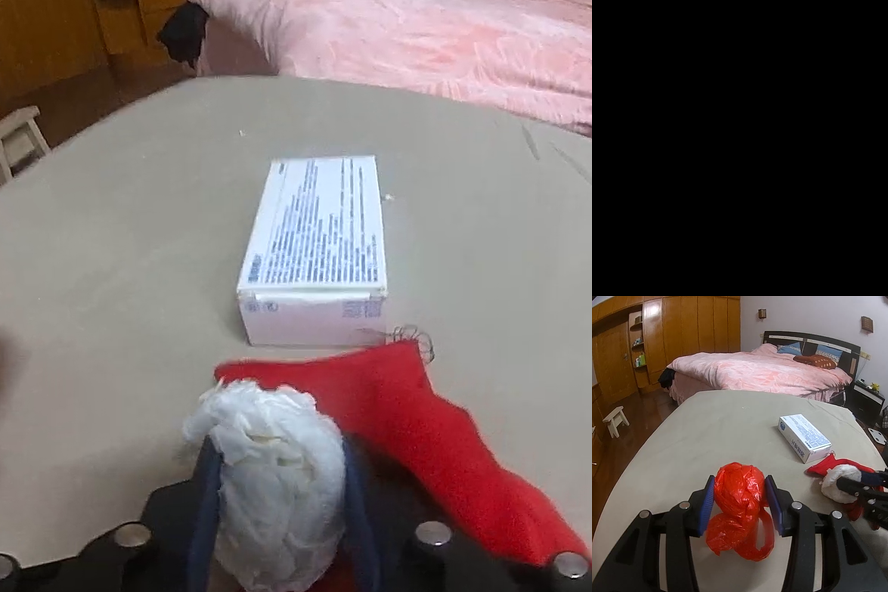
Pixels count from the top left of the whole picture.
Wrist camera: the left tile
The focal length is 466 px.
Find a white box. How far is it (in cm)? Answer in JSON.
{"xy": [319, 243], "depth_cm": 18.0}
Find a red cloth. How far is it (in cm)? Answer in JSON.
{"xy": [462, 463], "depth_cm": 10.8}
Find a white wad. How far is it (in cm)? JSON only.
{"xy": [276, 494], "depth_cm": 10.3}
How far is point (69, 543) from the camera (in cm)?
13.6
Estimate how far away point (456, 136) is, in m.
0.303
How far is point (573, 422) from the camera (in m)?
0.144
